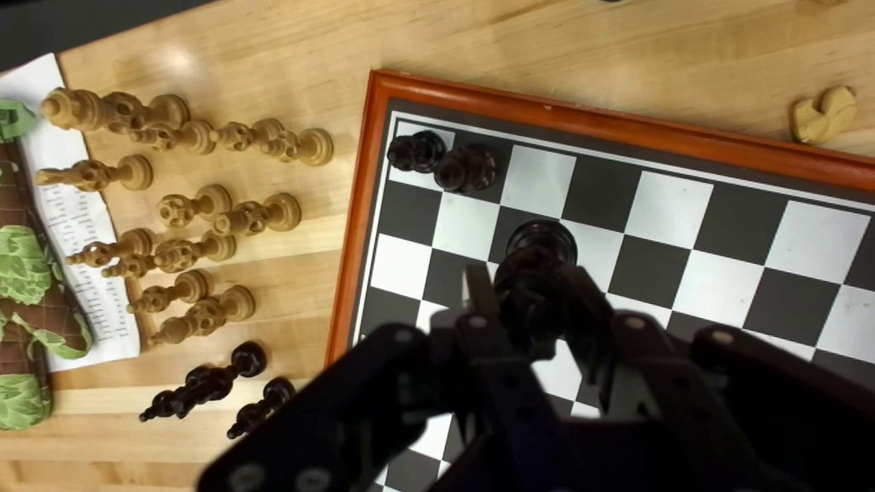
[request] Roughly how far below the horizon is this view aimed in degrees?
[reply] 71
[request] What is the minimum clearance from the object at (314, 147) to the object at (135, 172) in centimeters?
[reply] 14.7
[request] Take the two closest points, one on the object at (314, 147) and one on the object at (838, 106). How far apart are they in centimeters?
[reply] 29.4
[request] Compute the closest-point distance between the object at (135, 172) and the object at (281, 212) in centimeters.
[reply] 11.5
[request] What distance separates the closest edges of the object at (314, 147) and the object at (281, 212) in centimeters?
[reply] 3.1
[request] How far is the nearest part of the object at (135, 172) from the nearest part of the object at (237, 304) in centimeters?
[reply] 11.3
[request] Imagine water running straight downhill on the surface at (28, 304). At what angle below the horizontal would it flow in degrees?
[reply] 3
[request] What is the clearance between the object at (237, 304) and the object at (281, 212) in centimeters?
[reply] 6.2
